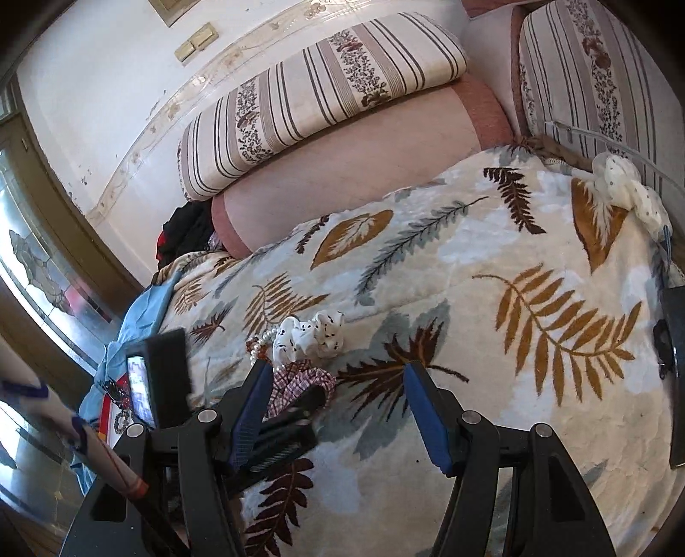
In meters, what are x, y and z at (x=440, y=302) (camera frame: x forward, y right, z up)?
(0.259, 0.107, -0.007)

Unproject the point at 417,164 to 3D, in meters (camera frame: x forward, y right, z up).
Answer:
(0.483, 0.165, 0.273)

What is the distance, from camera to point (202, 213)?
767mm

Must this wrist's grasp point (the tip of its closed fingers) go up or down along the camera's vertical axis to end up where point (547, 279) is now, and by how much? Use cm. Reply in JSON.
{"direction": "up", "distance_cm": 5.3}

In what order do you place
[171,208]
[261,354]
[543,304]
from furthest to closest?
[171,208], [261,354], [543,304]

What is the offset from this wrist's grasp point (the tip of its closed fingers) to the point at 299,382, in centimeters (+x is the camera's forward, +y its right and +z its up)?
(10.2, -3.6, -4.3)

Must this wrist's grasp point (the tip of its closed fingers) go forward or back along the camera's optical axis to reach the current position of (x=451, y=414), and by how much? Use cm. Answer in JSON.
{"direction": "back", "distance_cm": 5.2}

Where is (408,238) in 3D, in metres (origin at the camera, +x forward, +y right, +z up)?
(0.361, 0.101, 0.083)

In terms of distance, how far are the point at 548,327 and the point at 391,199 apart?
0.381 meters

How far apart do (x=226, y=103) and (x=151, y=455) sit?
0.775 meters

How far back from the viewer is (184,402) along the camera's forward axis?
12.1cm

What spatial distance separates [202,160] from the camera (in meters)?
0.531

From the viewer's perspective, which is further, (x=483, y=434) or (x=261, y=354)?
(x=261, y=354)

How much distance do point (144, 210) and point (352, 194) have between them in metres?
1.036

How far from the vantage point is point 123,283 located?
107.3cm

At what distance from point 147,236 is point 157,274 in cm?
42.5

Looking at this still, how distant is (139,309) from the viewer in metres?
0.730

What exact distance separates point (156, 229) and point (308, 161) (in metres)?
0.940

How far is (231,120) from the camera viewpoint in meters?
0.501

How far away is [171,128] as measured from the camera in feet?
2.257

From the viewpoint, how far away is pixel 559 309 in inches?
6.97

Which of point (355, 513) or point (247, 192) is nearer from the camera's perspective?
point (355, 513)

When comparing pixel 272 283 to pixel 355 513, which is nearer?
pixel 355 513

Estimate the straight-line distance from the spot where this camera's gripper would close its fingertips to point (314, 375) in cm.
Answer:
11.5

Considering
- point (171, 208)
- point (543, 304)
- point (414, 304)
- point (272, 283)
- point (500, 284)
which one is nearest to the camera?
point (543, 304)

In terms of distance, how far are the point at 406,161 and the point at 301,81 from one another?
296mm

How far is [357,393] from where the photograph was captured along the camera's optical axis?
0.238m
